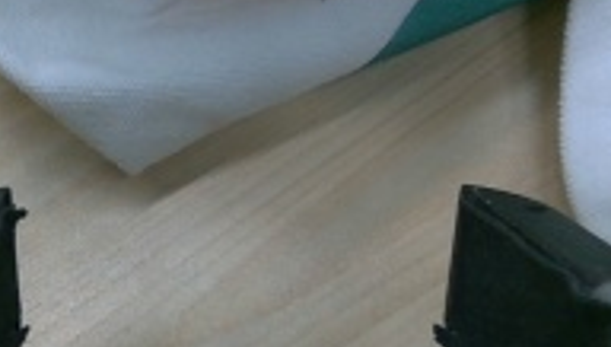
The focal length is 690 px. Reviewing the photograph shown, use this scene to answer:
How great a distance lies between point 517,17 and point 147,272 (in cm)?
9.9

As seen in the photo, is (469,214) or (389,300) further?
(389,300)

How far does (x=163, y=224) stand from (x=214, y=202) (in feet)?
0.037

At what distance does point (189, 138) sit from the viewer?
13.4 centimetres

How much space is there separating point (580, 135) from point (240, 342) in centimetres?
7.7

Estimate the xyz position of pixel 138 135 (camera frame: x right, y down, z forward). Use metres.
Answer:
(-0.032, -0.007, 0.127)

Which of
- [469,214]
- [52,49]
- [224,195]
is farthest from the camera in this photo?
[224,195]

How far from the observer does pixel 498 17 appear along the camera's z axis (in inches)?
6.45

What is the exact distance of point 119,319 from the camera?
12.9 cm

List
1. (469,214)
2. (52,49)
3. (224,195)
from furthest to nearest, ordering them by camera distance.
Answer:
(224,195) → (52,49) → (469,214)

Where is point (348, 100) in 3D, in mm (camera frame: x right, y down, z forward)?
(9, -16, 152)

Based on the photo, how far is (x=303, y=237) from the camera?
139 millimetres

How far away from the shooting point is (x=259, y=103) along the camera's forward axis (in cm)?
13.8

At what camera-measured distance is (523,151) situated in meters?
0.151

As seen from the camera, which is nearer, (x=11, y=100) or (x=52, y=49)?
(x=52, y=49)

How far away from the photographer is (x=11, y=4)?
4.59 inches

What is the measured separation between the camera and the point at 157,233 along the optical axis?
136 mm

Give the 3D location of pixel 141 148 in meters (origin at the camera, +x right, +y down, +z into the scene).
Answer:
(-0.031, -0.005, 0.129)

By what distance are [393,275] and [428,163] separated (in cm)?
2.5

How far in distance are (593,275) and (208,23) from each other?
8.9 centimetres

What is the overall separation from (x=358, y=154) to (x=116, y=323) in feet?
0.196

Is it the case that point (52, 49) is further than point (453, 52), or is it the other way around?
point (453, 52)

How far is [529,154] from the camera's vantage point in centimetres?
15.1
